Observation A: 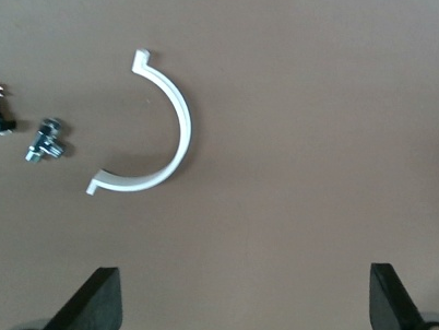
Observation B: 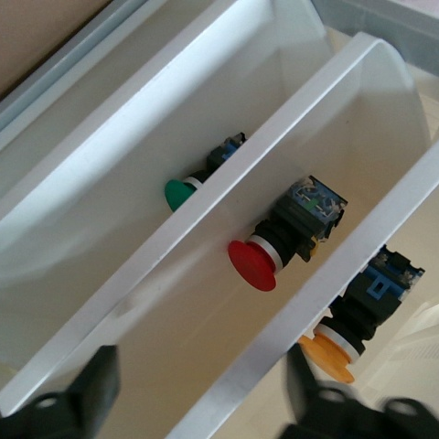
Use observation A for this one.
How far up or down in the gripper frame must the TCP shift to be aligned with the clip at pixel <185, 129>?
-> Up: 0.014 metres.
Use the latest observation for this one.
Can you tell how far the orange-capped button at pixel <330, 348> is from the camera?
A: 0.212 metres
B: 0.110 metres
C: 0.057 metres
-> A: 0.212 metres
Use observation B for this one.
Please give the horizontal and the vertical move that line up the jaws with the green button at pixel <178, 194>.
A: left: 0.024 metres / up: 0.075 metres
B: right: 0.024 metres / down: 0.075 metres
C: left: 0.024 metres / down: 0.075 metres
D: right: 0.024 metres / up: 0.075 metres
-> A: left: 0.024 metres / up: 0.075 metres
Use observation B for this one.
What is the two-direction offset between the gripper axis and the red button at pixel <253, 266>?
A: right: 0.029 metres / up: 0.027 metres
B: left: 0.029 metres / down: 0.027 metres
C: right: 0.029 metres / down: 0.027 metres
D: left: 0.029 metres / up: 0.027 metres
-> A: right: 0.029 metres / up: 0.027 metres
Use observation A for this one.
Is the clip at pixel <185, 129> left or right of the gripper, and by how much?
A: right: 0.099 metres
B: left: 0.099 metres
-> B: left: 0.099 metres
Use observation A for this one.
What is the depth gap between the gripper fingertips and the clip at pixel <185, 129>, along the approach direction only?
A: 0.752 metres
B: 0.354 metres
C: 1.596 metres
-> B: 0.354 metres
